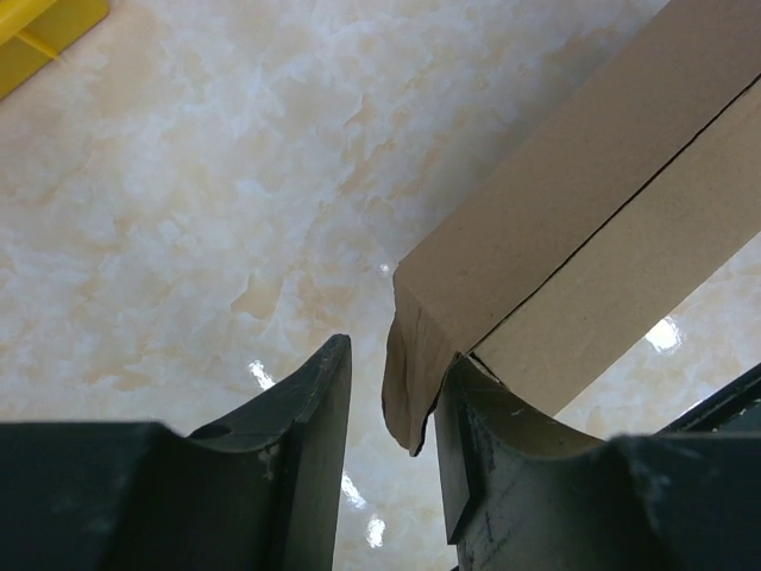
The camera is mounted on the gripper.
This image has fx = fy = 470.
From the fingertips, the distance to the plain brown corrugated cardboard box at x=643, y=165 comes to 9.3 centimetres.
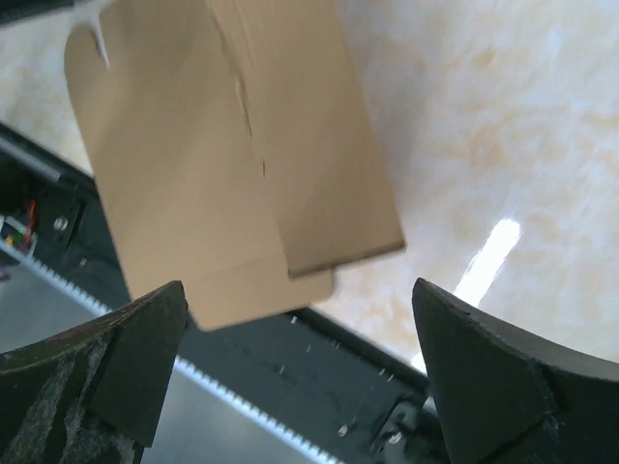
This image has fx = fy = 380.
From the fingertips, the distance to the cardboard at x=224, y=203 comes to 26.9 centimetres.
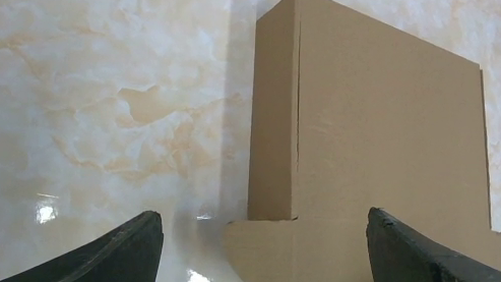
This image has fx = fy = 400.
From the fingertips, the distance to the plain brown corrugated cardboard box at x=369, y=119 comes to 21.3 centimetres.
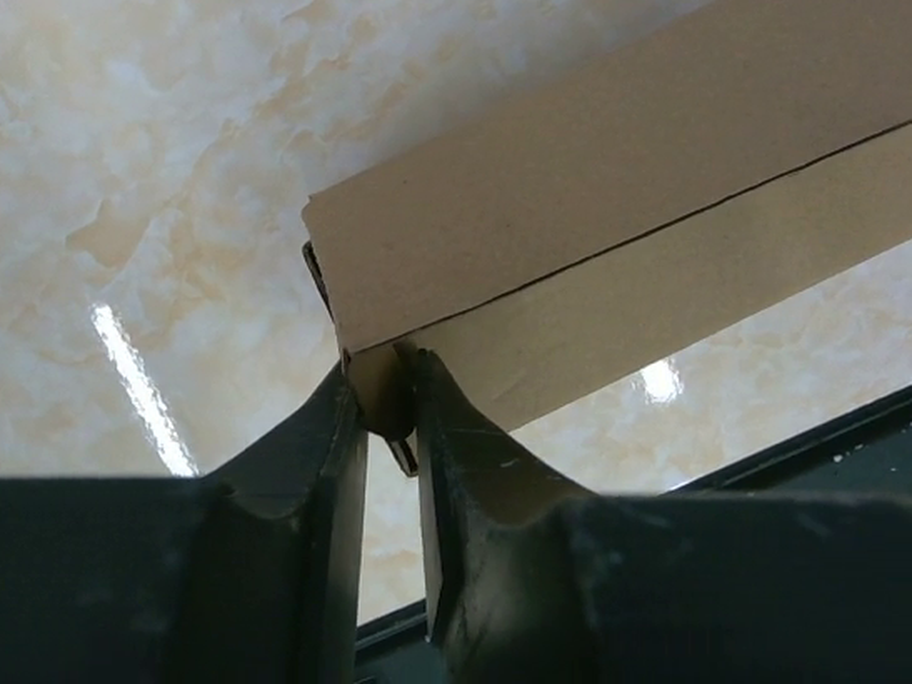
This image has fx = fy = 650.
From the fingertips, the distance to the plain brown corrugated cardboard box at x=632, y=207 comes to 6.4 centimetres.
